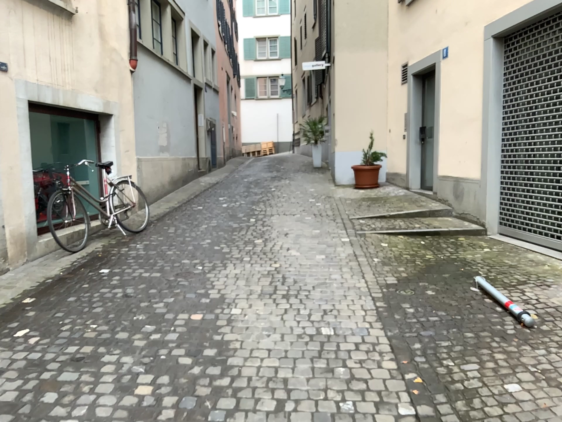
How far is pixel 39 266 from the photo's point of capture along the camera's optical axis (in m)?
4.71

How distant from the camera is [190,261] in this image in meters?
4.74

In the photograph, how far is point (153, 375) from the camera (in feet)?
8.59

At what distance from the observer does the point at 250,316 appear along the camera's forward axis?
134 inches

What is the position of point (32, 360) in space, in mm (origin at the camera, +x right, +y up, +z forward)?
(-1457, -892, 2811)

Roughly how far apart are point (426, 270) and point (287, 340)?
1925 millimetres

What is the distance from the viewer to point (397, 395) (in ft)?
7.89

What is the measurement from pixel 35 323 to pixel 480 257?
13.4ft

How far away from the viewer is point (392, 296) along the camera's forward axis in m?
3.72

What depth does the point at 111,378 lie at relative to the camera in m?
2.59

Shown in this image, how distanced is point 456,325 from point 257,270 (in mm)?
1899

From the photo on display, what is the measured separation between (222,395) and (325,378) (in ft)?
1.87

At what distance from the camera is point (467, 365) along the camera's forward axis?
8.65ft

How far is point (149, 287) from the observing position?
4000 mm

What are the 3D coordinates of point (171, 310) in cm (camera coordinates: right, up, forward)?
(-79, -74, 353)

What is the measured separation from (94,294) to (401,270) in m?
2.73

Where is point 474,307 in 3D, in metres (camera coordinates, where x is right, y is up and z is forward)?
(1.44, -0.70, 3.41)
